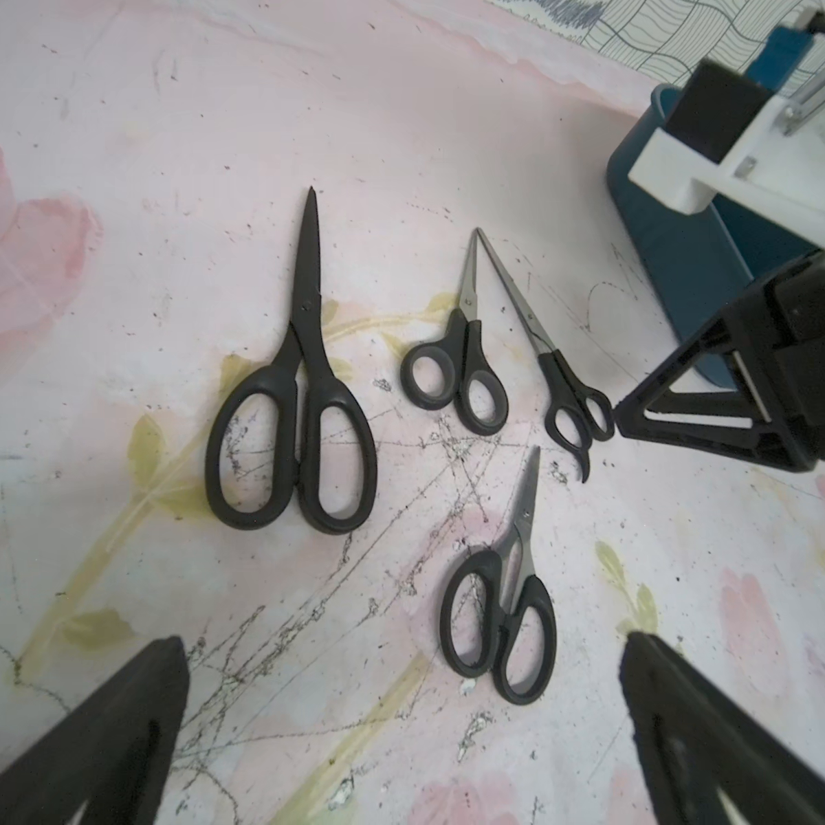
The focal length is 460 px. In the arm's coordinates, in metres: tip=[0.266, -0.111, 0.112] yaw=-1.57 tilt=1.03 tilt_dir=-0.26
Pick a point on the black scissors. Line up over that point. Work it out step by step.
Black scissors: at (304, 348)
Spot straight below the gripper: (304, 668)
Gap right in the image: about -0.015 m
Gap up in the image: about 0.122 m
Image right, in the arm's axes = (cos(yaw), sin(yaw)) = (cos(-1.57), sin(-1.57)) = (0.001, -1.000)
Image up, in the arm's axes = (-sin(yaw), cos(yaw)) = (1.000, 0.001)
Move = gap right * image right + gap up * image up = -0.015 * (0.001, -1.000) + 0.122 * (1.000, 0.001) = (0.122, 0.015) m
Target = tip + move = (0.266, -0.111) + (0.122, 0.015) = (0.388, -0.096) m
Distance to move = sqrt(0.122^2 + 0.015^2) = 0.123 m
Lined up already (within 0.02 m)? 0.123 >= 0.02, so no
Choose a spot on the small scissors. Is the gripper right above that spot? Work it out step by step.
Small scissors: at (456, 353)
Spot straight below the gripper: (304, 668)
Gap right in the image: about 0.065 m
Gap up in the image: about 0.140 m
Image right, in the arm's axes = (cos(yaw), sin(yaw)) = (cos(-1.57), sin(-1.57)) = (0.001, -1.000)
Image up, in the arm's axes = (-sin(yaw), cos(yaw)) = (1.000, 0.001)
Move = gap right * image right + gap up * image up = 0.065 * (0.001, -1.000) + 0.140 * (1.000, 0.001) = (0.140, -0.065) m
Target = tip + move = (0.266, -0.111) + (0.140, -0.065) = (0.406, -0.176) m
Distance to move = sqrt(0.140^2 + (-0.065)^2) = 0.154 m
Lined up (within 0.02 m)? 0.154 >= 0.02, so no
